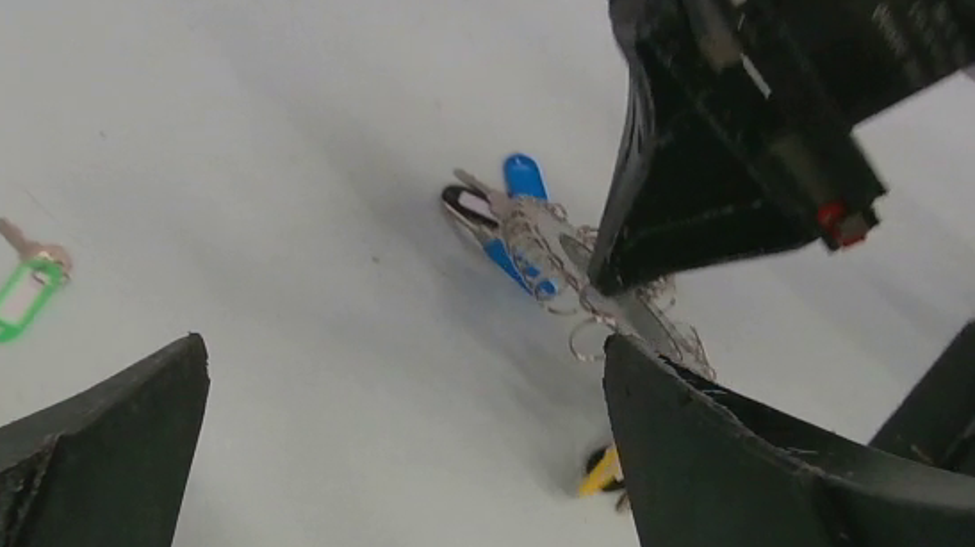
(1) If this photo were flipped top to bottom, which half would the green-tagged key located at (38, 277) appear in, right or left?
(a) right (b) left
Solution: (b)
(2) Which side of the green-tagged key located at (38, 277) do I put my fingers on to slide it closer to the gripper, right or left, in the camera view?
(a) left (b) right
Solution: (a)
